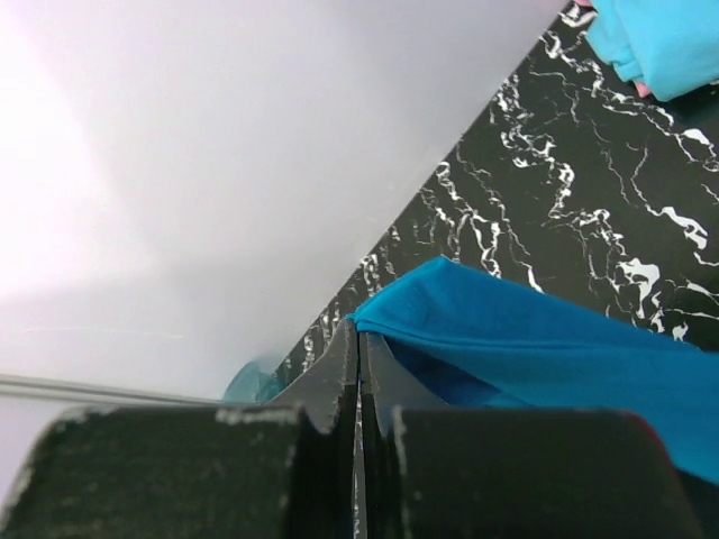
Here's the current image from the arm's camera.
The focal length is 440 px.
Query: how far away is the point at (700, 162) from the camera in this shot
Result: 14.8 inches
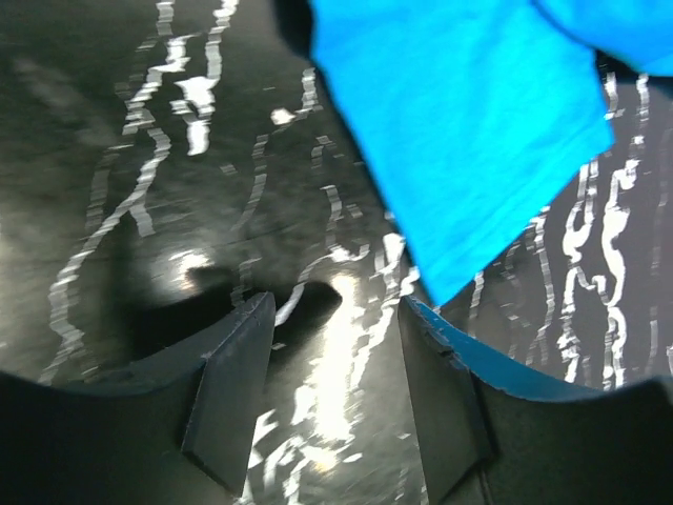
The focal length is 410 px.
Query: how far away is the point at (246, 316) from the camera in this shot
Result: 4.7 inches
